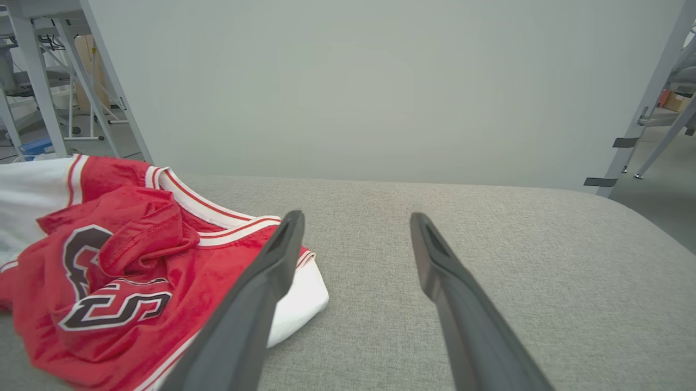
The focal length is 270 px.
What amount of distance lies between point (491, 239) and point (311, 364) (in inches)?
8.97

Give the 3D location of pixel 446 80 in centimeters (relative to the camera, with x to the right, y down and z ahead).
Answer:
(19.9, -23.1, 52.9)

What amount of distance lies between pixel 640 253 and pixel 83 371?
51.8 cm

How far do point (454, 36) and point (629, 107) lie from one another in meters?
0.370

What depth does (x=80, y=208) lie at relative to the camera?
0.933ft

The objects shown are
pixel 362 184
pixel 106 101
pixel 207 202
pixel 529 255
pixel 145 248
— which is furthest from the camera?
pixel 106 101

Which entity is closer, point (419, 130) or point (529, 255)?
point (529, 255)

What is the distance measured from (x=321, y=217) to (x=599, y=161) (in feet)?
2.044

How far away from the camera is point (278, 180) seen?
1.474ft

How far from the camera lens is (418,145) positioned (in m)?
0.608

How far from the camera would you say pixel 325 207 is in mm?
361

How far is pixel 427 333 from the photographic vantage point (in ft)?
0.664

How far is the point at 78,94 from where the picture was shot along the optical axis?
6.922 ft

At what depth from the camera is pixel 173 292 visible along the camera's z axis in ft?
0.749

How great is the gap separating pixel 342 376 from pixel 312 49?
1.851 feet

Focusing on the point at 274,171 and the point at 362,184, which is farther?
the point at 274,171

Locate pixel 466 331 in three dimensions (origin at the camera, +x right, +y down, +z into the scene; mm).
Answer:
(29, 33, 63)

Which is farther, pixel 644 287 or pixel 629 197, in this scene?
pixel 629 197

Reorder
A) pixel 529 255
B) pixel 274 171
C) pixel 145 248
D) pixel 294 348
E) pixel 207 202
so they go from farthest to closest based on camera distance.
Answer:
pixel 274 171, pixel 207 202, pixel 529 255, pixel 145 248, pixel 294 348

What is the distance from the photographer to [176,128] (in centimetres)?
71.3

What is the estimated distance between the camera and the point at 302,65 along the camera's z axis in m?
0.565

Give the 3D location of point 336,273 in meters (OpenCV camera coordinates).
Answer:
(-0.010, 0.075, 0.255)

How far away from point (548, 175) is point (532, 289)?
0.473 meters
